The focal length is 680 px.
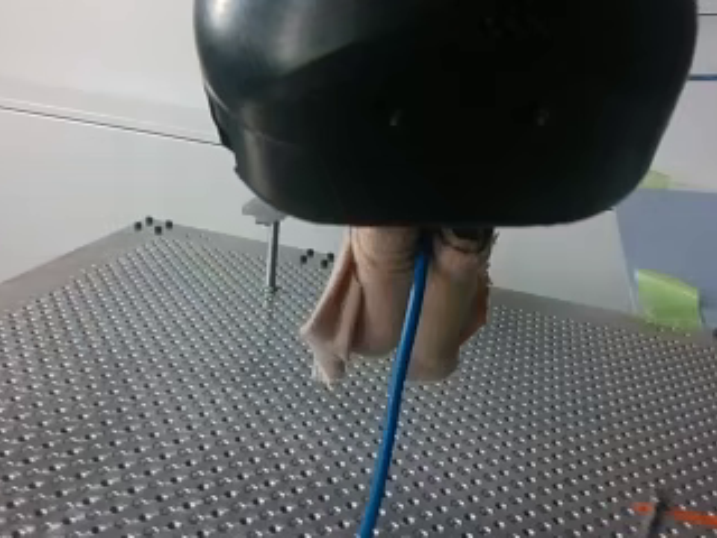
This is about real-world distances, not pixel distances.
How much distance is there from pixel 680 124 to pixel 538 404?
2.948 feet

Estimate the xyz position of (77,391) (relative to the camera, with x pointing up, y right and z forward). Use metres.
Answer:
(-0.099, -0.228, 0.555)

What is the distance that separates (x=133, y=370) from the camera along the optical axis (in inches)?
23.45

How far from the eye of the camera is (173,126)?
145.3 cm

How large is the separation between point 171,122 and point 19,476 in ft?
3.691

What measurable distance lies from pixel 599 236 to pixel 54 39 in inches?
51.28

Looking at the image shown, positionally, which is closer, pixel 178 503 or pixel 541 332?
pixel 178 503

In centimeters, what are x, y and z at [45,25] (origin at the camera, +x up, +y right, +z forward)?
(56.6, -72.7, 162.1)

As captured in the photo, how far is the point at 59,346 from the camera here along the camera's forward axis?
0.620 meters

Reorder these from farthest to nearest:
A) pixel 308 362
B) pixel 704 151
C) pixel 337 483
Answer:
pixel 704 151 → pixel 308 362 → pixel 337 483

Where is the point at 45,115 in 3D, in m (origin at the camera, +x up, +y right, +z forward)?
(0.330, -0.674, 1.496)

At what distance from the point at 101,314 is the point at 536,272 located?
33.53 inches

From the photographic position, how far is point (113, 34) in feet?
5.204

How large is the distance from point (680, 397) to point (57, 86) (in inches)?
61.01

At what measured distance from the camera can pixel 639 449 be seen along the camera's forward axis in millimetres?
567

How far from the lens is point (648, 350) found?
75.6 centimetres

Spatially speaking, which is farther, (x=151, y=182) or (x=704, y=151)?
(x=151, y=182)

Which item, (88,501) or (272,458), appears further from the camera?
(272,458)

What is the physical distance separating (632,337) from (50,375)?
0.616 m

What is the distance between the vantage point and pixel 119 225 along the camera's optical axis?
5.047ft

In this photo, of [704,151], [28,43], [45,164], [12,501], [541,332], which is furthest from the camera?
[28,43]

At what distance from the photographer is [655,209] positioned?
3.818 feet

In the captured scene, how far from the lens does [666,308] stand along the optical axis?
874 mm
